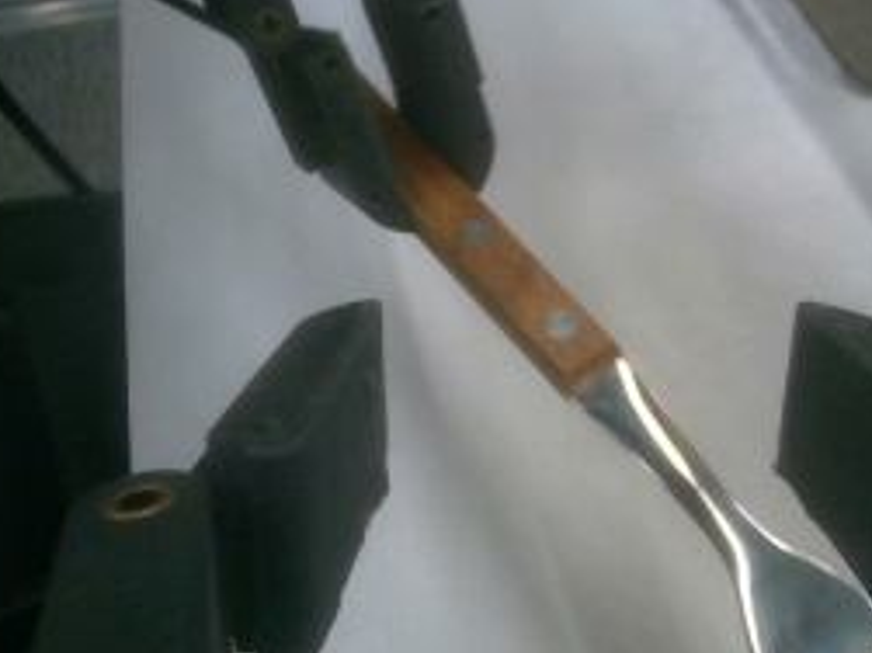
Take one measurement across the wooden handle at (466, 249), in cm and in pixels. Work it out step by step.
Real size ≈ 1.3 cm
Edge pixels: (449, 265), (498, 221)
Size in the image = √((498 - 449)² + (265 - 221)²) = 66 px
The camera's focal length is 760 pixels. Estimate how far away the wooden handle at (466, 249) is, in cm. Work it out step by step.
Depth = focal length · real size / size in the image = 760 · 1.3 / 66 = 15.0 cm
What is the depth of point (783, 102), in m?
0.255
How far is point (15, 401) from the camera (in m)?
0.242
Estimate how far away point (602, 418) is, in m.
0.133
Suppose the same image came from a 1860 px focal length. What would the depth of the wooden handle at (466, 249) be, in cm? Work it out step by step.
Depth = focal length · real size / size in the image = 1860 · 1.3 / 66 = 36.6 cm
